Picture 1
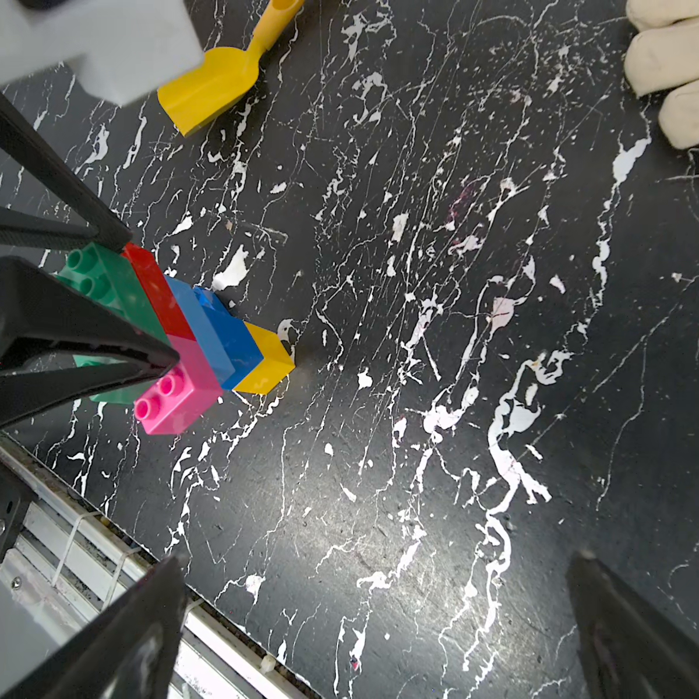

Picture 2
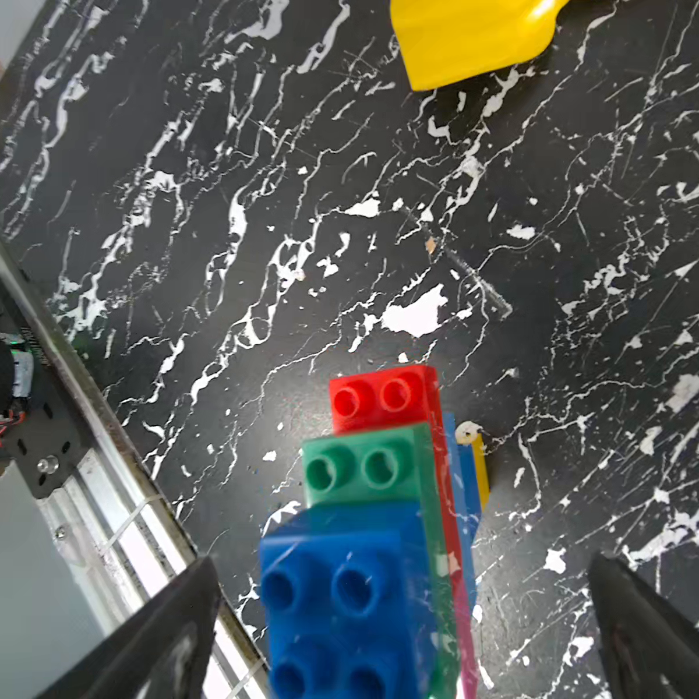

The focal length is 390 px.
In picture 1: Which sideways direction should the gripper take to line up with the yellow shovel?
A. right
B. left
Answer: B. left
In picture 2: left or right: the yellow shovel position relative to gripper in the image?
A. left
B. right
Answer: B. right
